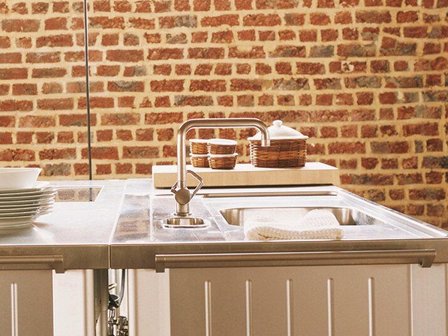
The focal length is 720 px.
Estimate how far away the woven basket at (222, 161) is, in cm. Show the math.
Endpoints: (208, 162), (237, 161)
True size ≈ 11.6 cm
Size in the image = sqrt((237 - 208)^2 + (162 - 161)^2) = 29 px
Depth = focal length * true size / size in the image = 720 * 11.6 / 29 = 288.0 cm
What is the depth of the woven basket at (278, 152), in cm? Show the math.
Endpoints: (249, 153), (307, 153)
True size ≈ 23.3 cm
Size in the image = 307 - 249 = 58 px
Depth = focal length * true size / size in the image = 720 * 23.3 / 58 = 289.2 cm
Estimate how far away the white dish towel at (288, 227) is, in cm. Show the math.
Endpoints: (244, 225), (340, 225)
True size ≈ 23.2 cm
Size in the image = 340 - 244 = 96 px
Depth = focal length * true size / size in the image = 720 * 23.2 / 96 = 174.0 cm
